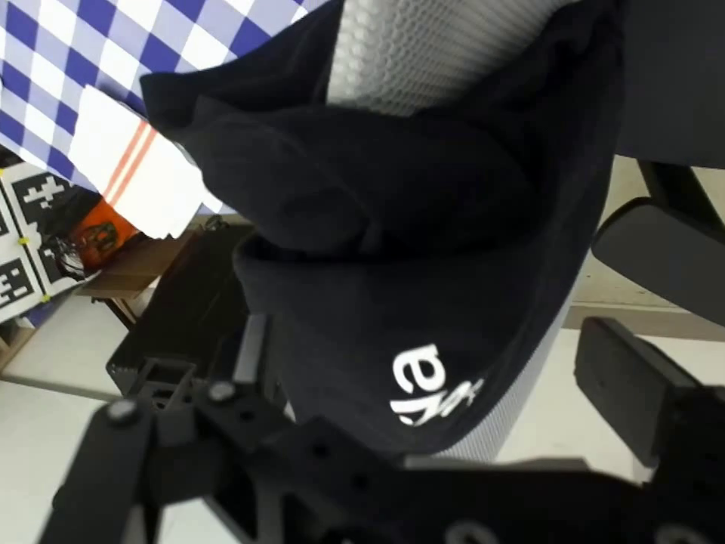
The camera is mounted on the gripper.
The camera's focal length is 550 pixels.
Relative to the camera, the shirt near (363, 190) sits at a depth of 15.9 cm.
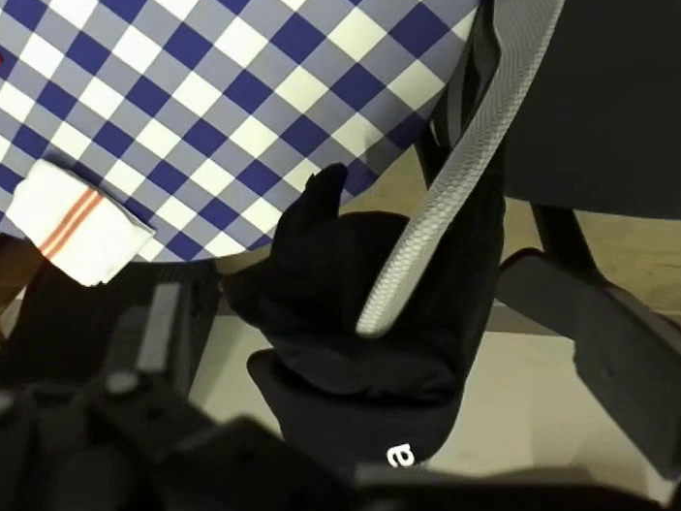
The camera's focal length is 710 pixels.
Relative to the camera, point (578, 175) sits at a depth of 107.0 cm.
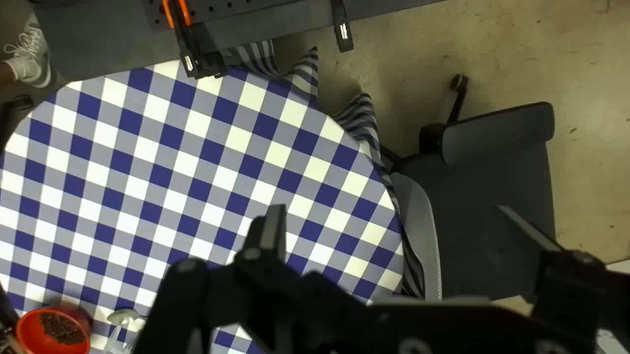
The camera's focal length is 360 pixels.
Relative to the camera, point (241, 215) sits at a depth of 74.6 cm.
